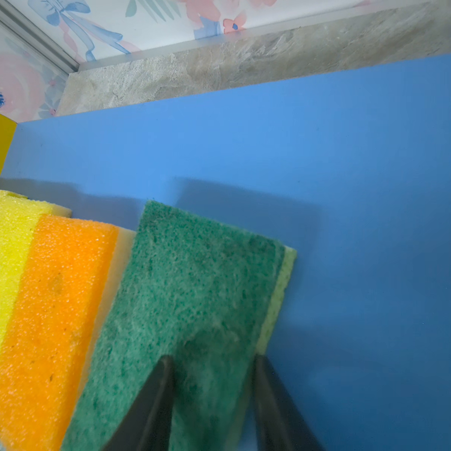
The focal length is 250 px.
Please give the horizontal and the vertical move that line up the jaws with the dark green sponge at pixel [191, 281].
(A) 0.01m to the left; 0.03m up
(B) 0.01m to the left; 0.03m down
(A) 0.01m to the left; 0.03m up
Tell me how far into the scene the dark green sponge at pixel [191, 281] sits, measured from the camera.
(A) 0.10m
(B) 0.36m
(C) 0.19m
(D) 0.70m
(A) 0.10m
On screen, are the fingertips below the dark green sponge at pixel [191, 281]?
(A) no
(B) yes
(B) yes
